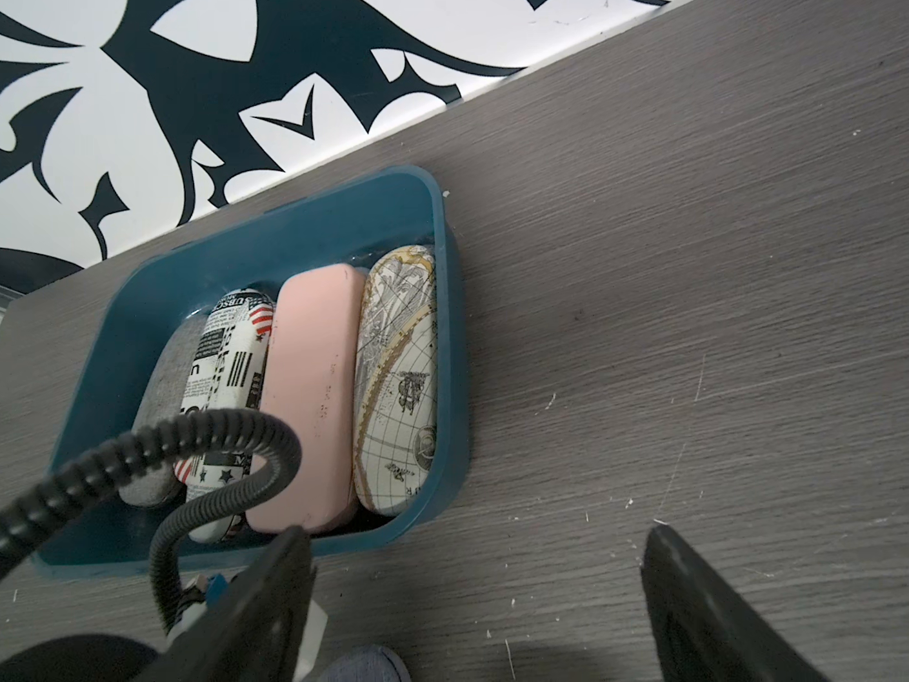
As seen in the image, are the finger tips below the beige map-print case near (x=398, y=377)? yes
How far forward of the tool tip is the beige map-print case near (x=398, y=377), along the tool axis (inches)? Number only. 5.9
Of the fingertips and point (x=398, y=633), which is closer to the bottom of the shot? point (x=398, y=633)
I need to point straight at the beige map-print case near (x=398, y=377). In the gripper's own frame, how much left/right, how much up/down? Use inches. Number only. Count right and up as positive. -2.1, -2.6
